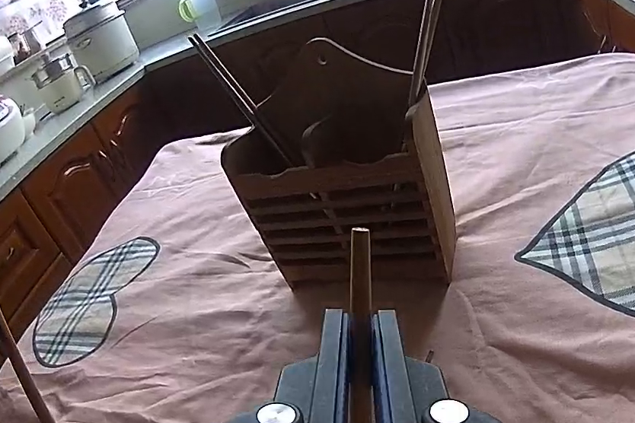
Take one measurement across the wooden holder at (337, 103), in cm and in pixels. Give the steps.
True size ≈ 18.5 cm
Edge pixels: (336, 44), (340, 280)
Size in the image = sqrt((340 - 336)^2 + (280 - 44)^2) = 236 px
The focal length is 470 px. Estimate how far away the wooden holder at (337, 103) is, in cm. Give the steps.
Distance from the camera = focal length * true size / size in the image = 470 * 18.5 / 236 = 36.8 cm
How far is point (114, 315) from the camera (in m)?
0.43
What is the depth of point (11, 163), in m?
1.12
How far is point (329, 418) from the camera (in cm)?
7.7
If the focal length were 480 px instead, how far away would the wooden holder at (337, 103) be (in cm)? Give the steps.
Distance from the camera = focal length * true size / size in the image = 480 * 18.5 / 236 = 37.6 cm
